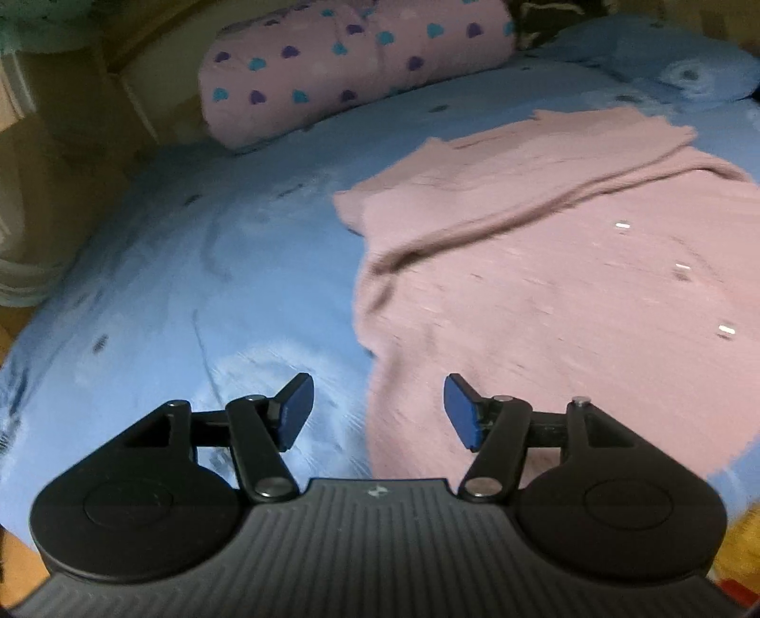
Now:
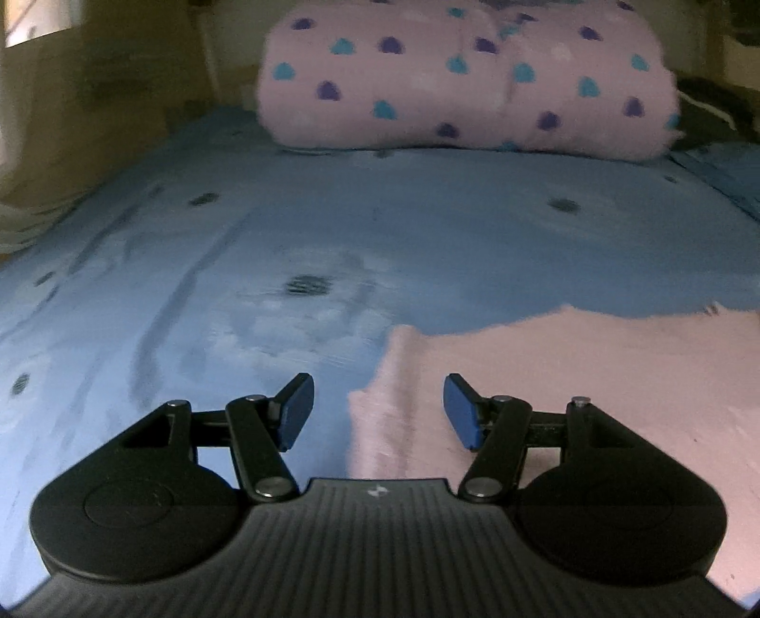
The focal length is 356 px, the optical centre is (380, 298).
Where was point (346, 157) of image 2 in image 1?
[284, 139]
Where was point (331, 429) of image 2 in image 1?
[327, 223]
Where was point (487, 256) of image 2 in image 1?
[389, 145]
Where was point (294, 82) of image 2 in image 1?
[230, 99]
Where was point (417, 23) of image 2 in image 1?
[303, 30]
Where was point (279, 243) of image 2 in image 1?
[263, 188]
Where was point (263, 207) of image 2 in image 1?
[240, 182]
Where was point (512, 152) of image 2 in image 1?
[399, 94]
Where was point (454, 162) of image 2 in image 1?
[359, 114]
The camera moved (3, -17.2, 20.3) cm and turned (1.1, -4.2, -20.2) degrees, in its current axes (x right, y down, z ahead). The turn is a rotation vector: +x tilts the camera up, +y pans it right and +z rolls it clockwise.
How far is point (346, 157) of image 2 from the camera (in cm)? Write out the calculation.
In image 1: (284, 139)
Lens distortion: too large to triangulate
Depth by eye ≈ 63.9 cm
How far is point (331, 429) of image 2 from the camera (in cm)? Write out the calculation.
In image 1: (327, 223)
Lens distortion: too large to triangulate
Depth by eye ≈ 20.8 cm
